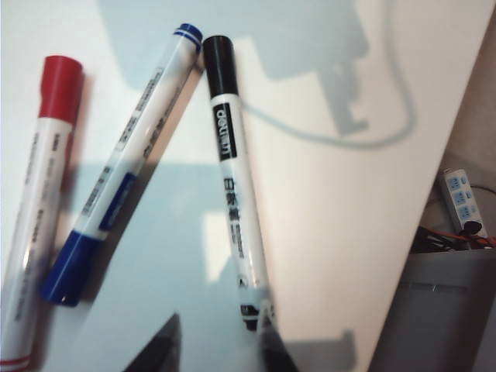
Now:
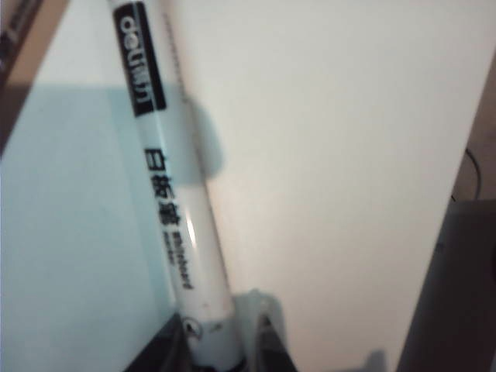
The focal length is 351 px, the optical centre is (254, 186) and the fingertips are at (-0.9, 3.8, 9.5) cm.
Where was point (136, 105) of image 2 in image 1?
[221, 155]
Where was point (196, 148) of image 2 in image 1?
[251, 179]
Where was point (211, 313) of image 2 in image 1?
[254, 273]
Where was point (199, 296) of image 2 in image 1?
[248, 262]
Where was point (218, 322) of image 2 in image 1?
[257, 279]
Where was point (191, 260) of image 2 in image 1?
[244, 241]
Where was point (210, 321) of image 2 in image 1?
[252, 277]
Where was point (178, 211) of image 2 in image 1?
[239, 213]
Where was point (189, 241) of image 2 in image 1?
[244, 230]
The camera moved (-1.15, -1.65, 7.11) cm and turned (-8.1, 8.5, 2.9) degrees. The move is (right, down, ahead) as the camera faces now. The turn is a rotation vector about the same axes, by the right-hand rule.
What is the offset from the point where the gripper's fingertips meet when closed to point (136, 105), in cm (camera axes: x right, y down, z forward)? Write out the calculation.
Same point in image 1: (221, 155)
Lens distortion: small
Corrected for the turn = (221, 155) rotated by (8.1, -8.5, -2.9) degrees = (163, 106)
Parallax in x = 163 - 136 = 27 px
Pixels from centre = 163 - 254 = -91 px
Depth = (focal length × move right - pixels from centre × move ahead) / parallax = (351 × (-1.15) - (-91) × 7.11) / 27 = (-403.65 - (-647.01)) / 27 = 243.36 / 27 = 9.0 cm
Right of the camera = (x - centre x) × depth / focal length = (136 - 254) × 9.0 / 351 = -3.0 cm
Down from the camera = (y - centre y) × depth / focal length = (105 - 186) × 9.0 / 351 = -2.1 cm
Offset = (right, down, depth) - fingertips = (-3.0, -2.1, 9.0) - (-0.9, 3.8, 9.5) = (-2.1, -5.9, -0.5) cm
Would the fingertips close on that exact spot? no
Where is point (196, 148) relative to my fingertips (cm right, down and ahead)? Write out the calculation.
Same point in image 1: (251, 179)
Lens distortion: small
Corrected for the turn = (251, 179) rotated by (8.1, -8.5, -2.9) degrees = (196, 130)
Parallax in y = 130 - 148 = -18 px
Pixels from centre = 130 - 186 = -56 px
Depth = (focal length × move down - pixels from centre × move ahead) / parallax = (351 × (-1.65) - (-56) × 7.11) / (-18) = (-579.15 - (-398.16)) / (-18) = -180.99 / (-18) = 10.1 cm
Right of the camera = (x - centre x) × depth / focal length = (196 - 254) × 10.1 / 351 = -1.7 cm
Down from the camera = (y - centre y) × depth / focal length = (148 - 186) × 10.1 / 351 = -1.1 cm
Offset = (right, down, depth) - fingertips = (-1.7, -1.1, 10.1) - (-0.9, 3.8, 9.5) = (-0.8, -4.9, 0.6) cm
Would the fingertips close on that exact spot? no
